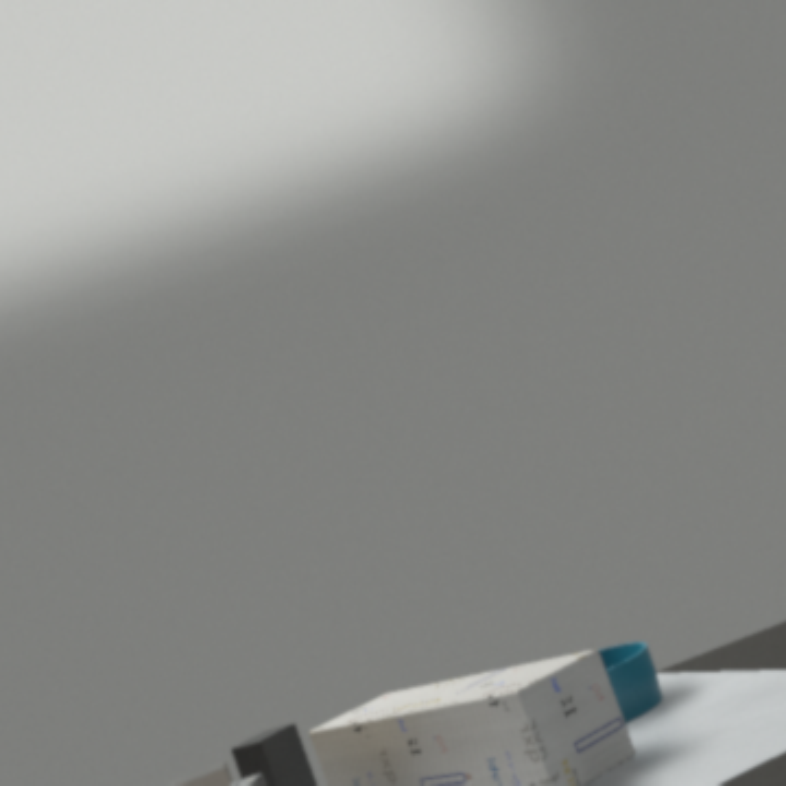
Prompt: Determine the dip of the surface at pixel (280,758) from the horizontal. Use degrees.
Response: 89 deg

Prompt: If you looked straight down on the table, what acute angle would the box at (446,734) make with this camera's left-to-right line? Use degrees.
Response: 50 deg

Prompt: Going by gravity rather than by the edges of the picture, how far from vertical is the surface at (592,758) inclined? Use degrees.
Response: 0 deg

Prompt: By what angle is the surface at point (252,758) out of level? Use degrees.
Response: 89 deg

